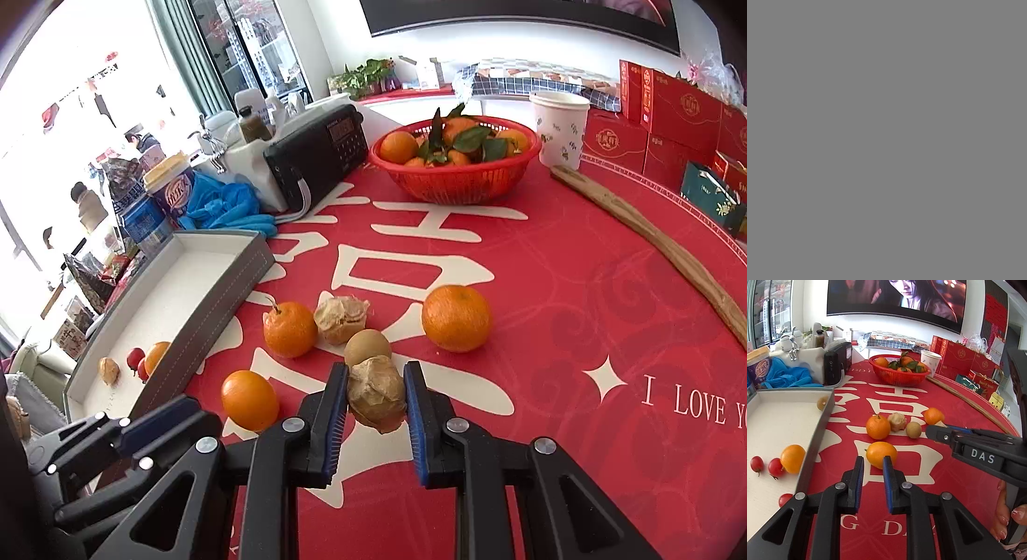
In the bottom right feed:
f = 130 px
Of the white tray at x=824, y=418 and point x=919, y=368, the one nearer the lens is the white tray at x=824, y=418.
Of point x=823, y=383 and point x=895, y=533, the one nearer the lens is point x=895, y=533.
Of point x=858, y=422 and point x=951, y=344, the one nearer the lens is point x=858, y=422.
Of point x=804, y=383 and point x=801, y=329, the one nearer the lens is point x=804, y=383.
From the white tray at x=824, y=418 to point x=895, y=533 it is 17.8 centimetres.
From point x=801, y=329 to point x=951, y=344 it is 201.1 centimetres.
The straight-line distance between point x=858, y=422 and point x=823, y=383 is 16.0 centimetres.
